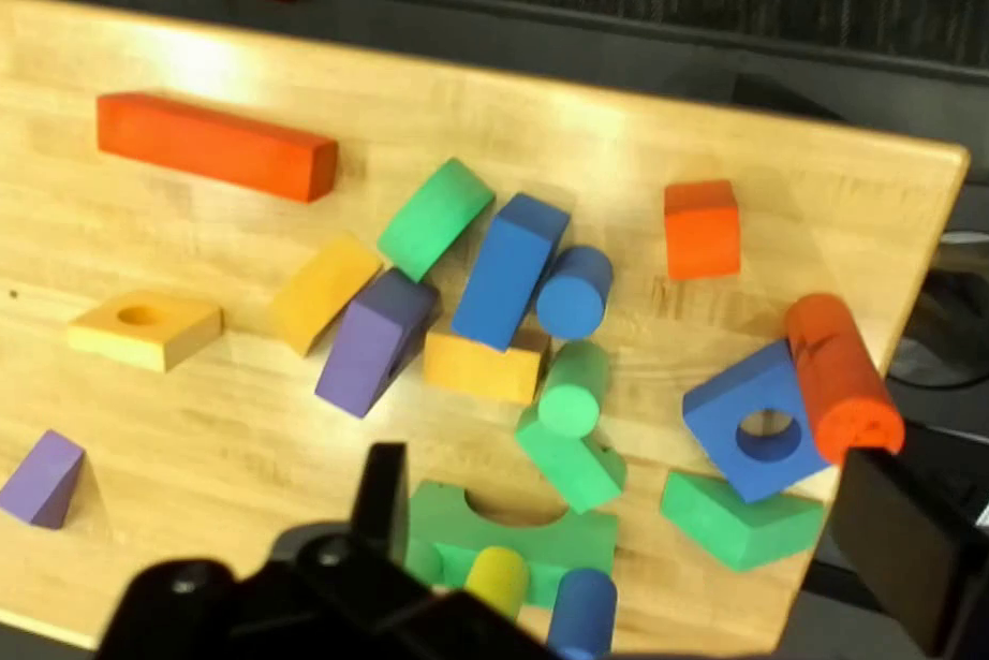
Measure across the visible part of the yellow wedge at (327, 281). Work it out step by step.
Actual size ≈ 8.7 cm
Endpoints: (280, 338), (361, 243)
Size in pixels = √((361 - 280)² + (338 - 243)²) = 125 px
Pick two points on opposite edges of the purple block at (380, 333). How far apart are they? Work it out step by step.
Actual size ≈ 9.5 cm
Endpoints: (342, 409), (408, 278)
Size in pixels = √((408 - 342)² + (409 - 278)²) = 147 px
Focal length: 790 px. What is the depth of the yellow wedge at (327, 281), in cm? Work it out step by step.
Depth = focal length · actual size / size in pixels = 790 · 8.7 / 125 = 55.0 cm
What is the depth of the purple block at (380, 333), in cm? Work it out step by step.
Depth = focal length · actual size / size in pixels = 790 · 9.5 / 147 = 51.1 cm
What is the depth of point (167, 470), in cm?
65.8
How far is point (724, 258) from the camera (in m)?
0.410
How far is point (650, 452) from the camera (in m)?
0.548
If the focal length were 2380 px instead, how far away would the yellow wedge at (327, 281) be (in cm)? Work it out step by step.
Depth = focal length · actual size / size in pixels = 2380 · 8.7 / 125 = 165.6 cm
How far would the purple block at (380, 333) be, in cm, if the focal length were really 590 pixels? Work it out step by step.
Depth = focal length · actual size / size in pixels = 590 · 9.5 / 147 = 38.1 cm
